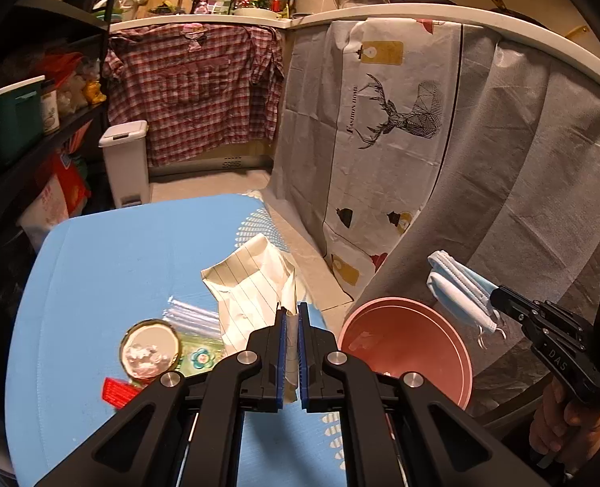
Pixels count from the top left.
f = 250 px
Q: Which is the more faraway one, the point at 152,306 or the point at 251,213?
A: point at 251,213
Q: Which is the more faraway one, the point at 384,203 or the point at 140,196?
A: point at 140,196
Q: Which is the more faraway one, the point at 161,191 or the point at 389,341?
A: point at 161,191
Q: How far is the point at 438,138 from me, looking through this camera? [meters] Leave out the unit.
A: 0.399
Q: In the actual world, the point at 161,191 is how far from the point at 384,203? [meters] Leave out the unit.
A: 0.999
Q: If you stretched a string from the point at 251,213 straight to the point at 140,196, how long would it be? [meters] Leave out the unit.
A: 0.739
